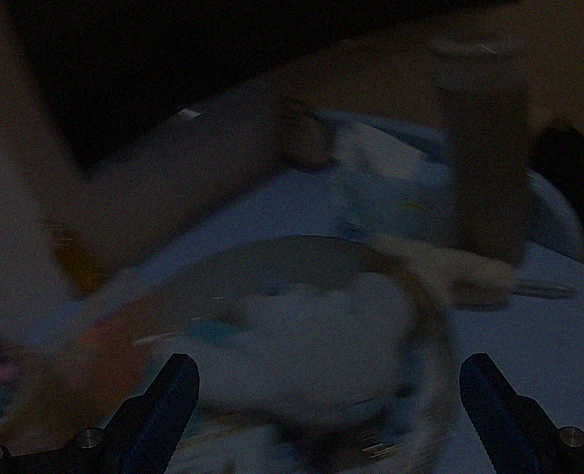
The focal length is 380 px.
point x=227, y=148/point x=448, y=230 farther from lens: point x=227, y=148
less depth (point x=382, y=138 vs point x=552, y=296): point x=552, y=296
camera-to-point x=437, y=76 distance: 24.4 cm
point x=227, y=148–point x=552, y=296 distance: 50.9 cm
